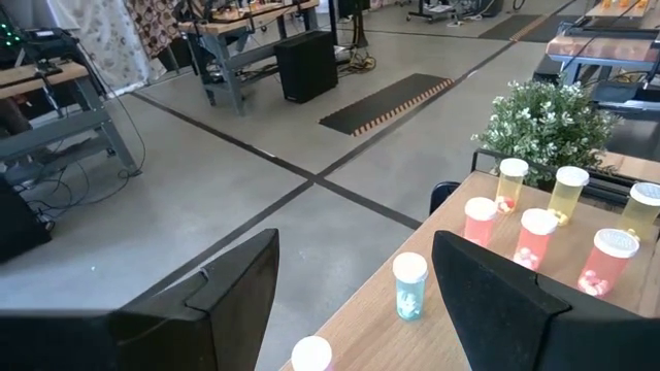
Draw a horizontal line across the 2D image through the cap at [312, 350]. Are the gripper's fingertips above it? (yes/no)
Yes
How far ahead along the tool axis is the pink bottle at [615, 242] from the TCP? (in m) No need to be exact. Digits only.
0.14
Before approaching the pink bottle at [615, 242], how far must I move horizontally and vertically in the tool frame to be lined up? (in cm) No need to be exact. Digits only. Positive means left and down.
[-21, 7]
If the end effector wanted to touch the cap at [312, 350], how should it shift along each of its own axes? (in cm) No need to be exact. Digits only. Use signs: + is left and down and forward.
[2, 13, 8]
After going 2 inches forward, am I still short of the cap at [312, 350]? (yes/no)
Yes
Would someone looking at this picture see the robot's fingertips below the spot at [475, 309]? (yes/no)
No
